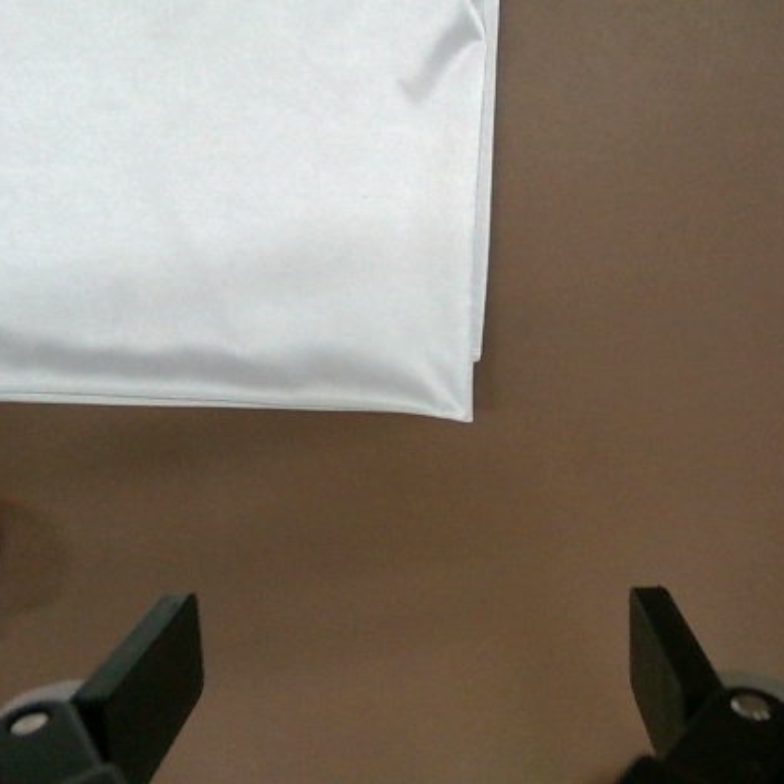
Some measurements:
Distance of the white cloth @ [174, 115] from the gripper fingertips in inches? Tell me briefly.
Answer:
The white cloth sits 16.6 inches from the gripper's fingertips.
